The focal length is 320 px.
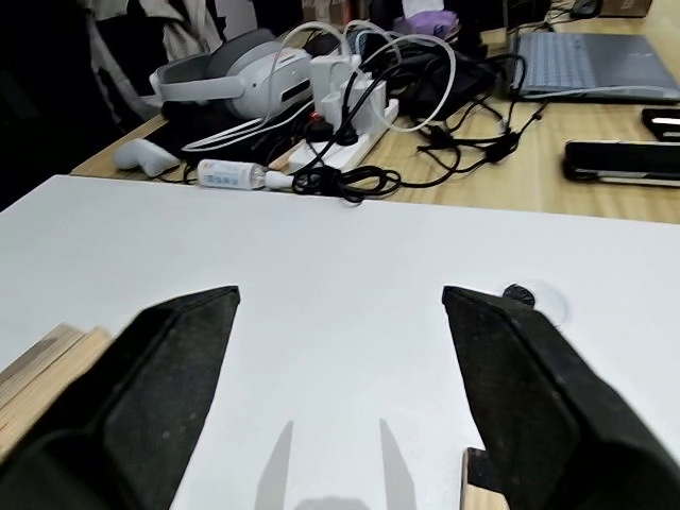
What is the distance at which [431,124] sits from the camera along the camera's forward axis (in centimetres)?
52.9

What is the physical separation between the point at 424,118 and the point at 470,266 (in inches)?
13.42

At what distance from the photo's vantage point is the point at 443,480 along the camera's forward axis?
19.6 centimetres

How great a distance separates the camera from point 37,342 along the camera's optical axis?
288 mm

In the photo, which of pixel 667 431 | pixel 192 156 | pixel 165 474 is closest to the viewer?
pixel 165 474

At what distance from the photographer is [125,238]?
1.355 feet

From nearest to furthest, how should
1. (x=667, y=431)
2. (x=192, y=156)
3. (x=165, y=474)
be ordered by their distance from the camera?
(x=165, y=474) < (x=667, y=431) < (x=192, y=156)

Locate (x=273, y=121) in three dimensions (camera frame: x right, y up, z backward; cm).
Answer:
(-10.6, 24.6, -52.1)

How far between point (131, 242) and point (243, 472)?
1.063 ft

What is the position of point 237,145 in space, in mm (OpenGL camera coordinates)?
(-159, 201, -504)

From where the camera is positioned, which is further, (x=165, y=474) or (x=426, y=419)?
(x=426, y=419)

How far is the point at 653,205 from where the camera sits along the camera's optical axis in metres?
0.337

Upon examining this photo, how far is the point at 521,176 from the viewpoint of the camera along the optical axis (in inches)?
15.87

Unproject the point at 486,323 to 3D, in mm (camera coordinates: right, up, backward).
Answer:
(34, -11, -74)

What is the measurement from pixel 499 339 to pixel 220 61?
573 millimetres

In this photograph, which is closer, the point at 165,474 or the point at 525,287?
the point at 165,474

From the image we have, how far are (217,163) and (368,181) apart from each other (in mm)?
211

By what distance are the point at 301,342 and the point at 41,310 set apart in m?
0.296

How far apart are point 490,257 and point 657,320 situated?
129 mm

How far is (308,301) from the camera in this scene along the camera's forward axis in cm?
30.4

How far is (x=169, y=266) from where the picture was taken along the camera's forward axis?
36.6 centimetres

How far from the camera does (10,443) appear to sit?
0.743 ft
